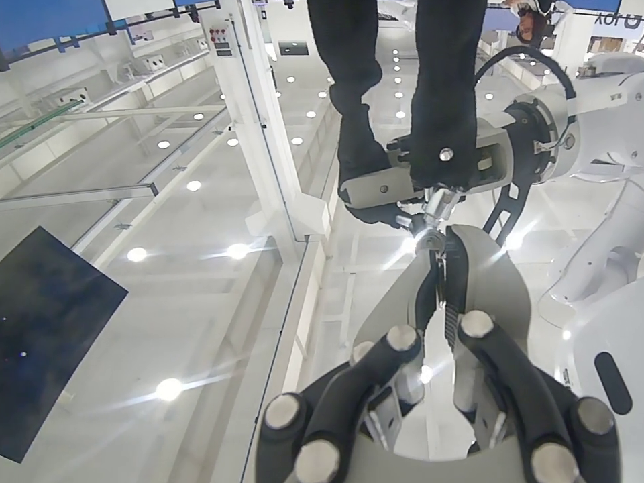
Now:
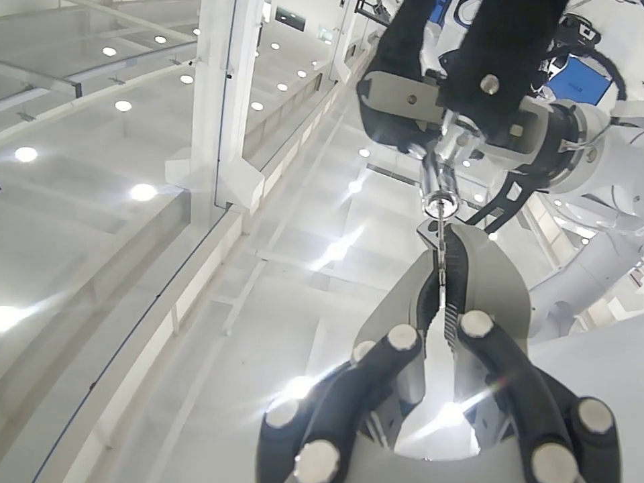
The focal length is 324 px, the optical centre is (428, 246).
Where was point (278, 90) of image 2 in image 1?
[309, 119]
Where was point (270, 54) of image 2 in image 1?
[290, 89]
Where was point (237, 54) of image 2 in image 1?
[262, 103]
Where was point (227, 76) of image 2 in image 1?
[263, 127]
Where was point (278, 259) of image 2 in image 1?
[363, 269]
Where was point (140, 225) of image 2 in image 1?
[246, 279]
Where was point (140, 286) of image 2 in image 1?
[263, 328]
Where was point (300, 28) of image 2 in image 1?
[305, 53]
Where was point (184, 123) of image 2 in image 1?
[245, 180]
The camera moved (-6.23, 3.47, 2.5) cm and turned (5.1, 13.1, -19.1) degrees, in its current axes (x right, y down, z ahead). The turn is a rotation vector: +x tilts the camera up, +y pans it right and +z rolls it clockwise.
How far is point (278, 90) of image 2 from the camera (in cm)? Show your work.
Same point in image 1: (309, 119)
Lens distortion: small
With the camera's turn undone = (309, 119) rotated by (-5.1, -13.1, 19.1) degrees = (273, 94)
Disparity in x = 273 - 278 = -5 px, too small to triangulate
Estimated depth ≈ 549.6 cm
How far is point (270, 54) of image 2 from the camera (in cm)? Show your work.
Same point in image 1: (290, 89)
Lens distortion: too large to triangulate
Estimated depth ≈ 583.5 cm
